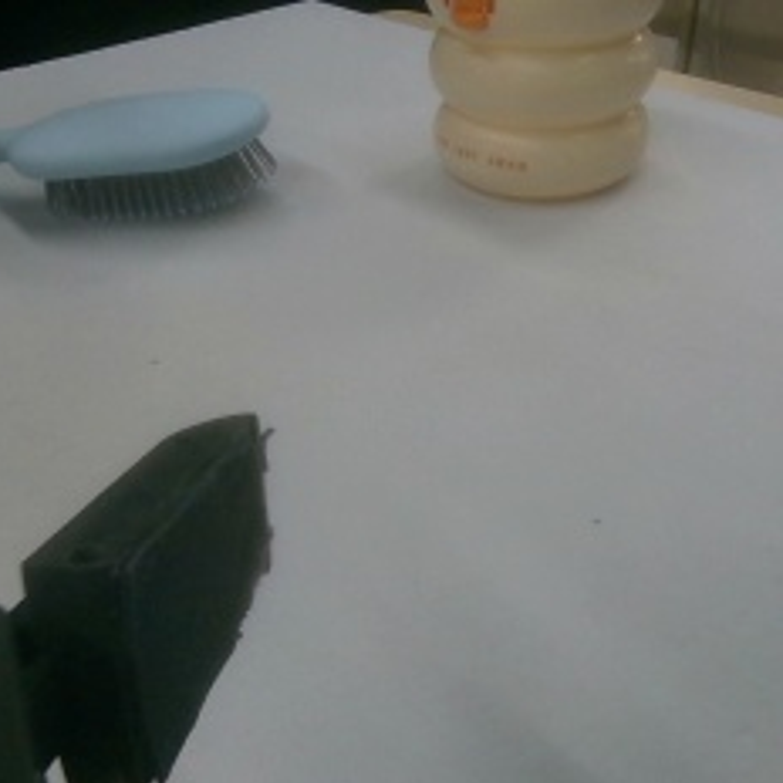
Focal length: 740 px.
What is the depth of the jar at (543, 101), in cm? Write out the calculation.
Physical span ≈ 8.8 cm
Edge pixels: (443, 101), (642, 101)
Span in pixels = 642 − 443 = 199 px
Depth = focal length × physical span ÷ span in pixels = 740 × 8.8 ÷ 199 = 32.7 cm
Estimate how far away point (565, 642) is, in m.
0.167
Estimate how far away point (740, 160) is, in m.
0.375
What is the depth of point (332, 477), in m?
0.208
